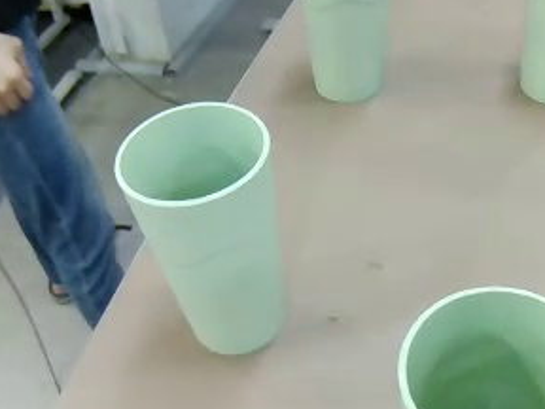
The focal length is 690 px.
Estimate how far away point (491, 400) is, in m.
0.346
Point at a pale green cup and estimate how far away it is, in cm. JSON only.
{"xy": [192, 169], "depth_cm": 41.8}
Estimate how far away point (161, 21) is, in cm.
214.0
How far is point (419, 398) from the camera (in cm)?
32.1
